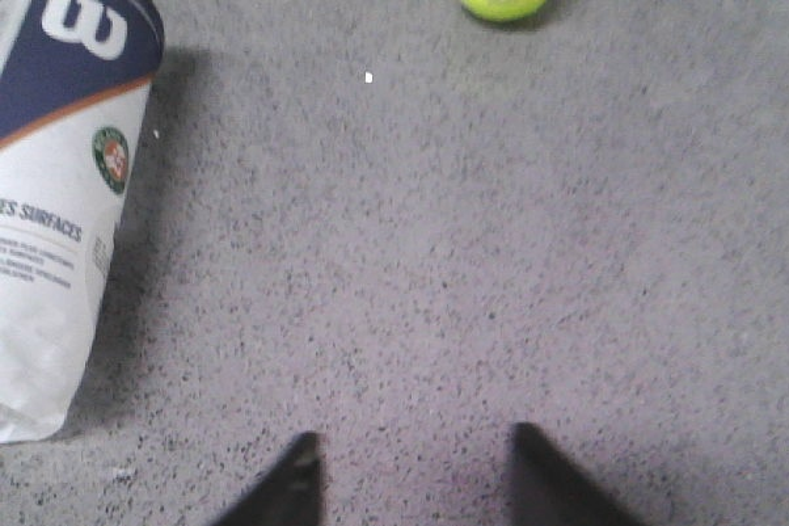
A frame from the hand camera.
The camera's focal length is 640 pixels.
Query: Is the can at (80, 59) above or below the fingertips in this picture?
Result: Above
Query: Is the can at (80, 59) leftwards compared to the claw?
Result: Yep
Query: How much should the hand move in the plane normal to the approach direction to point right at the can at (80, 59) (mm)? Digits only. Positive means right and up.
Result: [-148, 69]
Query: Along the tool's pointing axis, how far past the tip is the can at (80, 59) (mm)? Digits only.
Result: 198
